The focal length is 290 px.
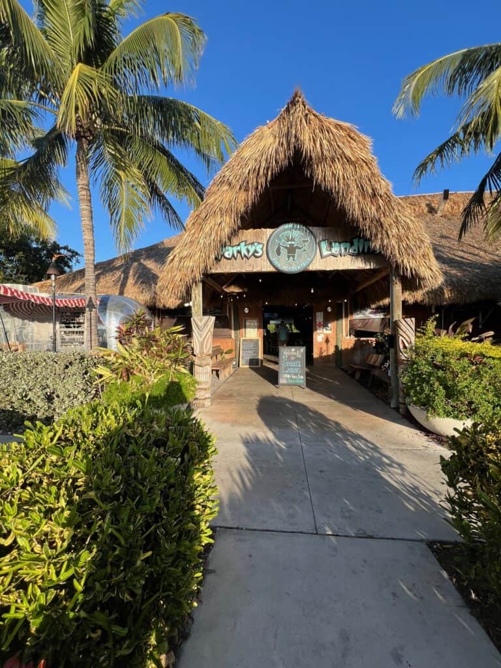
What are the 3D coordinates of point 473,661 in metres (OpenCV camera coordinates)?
(1.11, 1.62, 1.43)

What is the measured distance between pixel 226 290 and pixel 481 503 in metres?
8.72

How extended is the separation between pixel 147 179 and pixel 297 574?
28.1 ft

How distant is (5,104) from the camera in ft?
19.7

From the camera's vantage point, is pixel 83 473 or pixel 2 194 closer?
pixel 83 473

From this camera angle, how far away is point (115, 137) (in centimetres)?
693

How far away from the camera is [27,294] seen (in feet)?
29.7

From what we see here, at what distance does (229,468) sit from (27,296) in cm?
925

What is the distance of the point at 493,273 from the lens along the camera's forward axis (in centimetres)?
940

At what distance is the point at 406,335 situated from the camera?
518 centimetres

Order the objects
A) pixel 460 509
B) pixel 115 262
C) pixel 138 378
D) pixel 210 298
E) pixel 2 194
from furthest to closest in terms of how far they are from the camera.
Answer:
pixel 115 262, pixel 210 298, pixel 2 194, pixel 138 378, pixel 460 509

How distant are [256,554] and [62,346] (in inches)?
427

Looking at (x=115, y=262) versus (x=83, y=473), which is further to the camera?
(x=115, y=262)

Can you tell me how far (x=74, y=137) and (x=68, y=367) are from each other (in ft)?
17.6

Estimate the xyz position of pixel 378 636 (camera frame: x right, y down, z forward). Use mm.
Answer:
(677, 1605, 1533)

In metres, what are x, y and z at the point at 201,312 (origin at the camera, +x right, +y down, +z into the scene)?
(-1.07, -0.46, 6.26)

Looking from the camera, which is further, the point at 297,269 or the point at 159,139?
the point at 159,139

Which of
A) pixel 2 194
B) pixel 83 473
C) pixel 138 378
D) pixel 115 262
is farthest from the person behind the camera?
pixel 115 262

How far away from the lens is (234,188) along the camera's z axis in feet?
17.6

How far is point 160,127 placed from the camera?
6695mm

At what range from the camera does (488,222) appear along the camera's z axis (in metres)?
7.12

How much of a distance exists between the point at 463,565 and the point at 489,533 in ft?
2.57

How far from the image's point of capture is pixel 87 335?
23.9ft
